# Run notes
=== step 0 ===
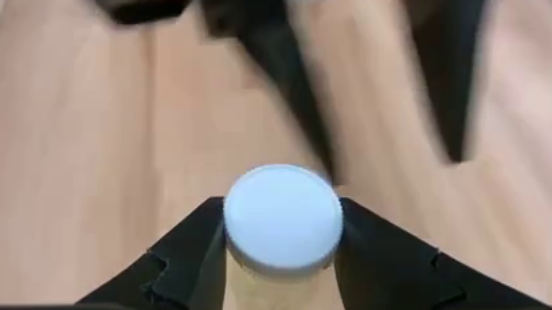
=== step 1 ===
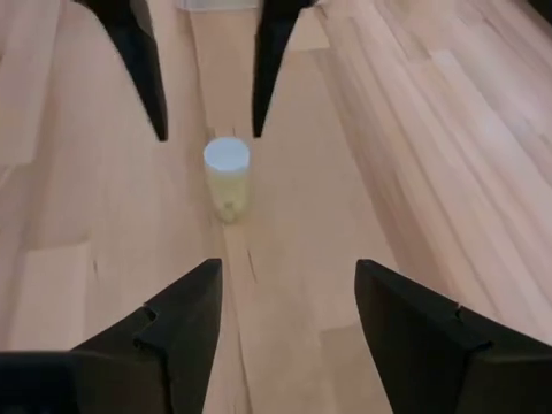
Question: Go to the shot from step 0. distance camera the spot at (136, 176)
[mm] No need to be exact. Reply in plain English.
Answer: The spot at (136, 176) lies at roughly 288 mm from the camera.

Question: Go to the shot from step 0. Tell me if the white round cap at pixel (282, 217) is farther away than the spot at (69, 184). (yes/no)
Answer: no

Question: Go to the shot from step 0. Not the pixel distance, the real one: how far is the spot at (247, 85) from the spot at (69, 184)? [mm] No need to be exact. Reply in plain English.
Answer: As the crow flies, the spot at (247, 85) to the spot at (69, 184) is 150 mm.

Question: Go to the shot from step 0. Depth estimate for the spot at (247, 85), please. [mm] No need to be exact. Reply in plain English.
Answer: In camera coordinates, the spot at (247, 85) has a depth of 340 mm.

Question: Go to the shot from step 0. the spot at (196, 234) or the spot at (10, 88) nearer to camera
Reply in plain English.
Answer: Between the spot at (196, 234) and the spot at (10, 88), the one closer to the camera is the spot at (196, 234).

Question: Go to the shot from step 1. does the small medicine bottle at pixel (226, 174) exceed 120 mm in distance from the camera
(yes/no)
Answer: yes

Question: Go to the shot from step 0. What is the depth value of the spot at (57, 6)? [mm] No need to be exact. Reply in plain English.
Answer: The scene depth at the spot at (57, 6) is 384 mm.

